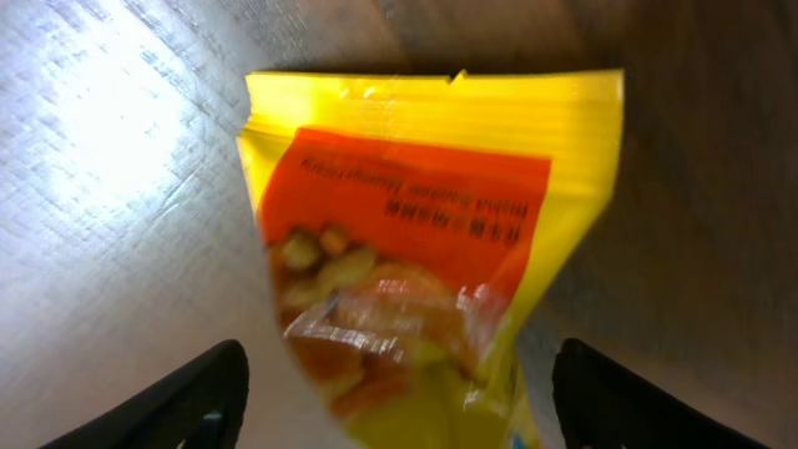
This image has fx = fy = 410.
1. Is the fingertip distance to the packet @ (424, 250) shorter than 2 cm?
No.
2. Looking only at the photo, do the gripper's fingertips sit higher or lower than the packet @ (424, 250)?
Lower.
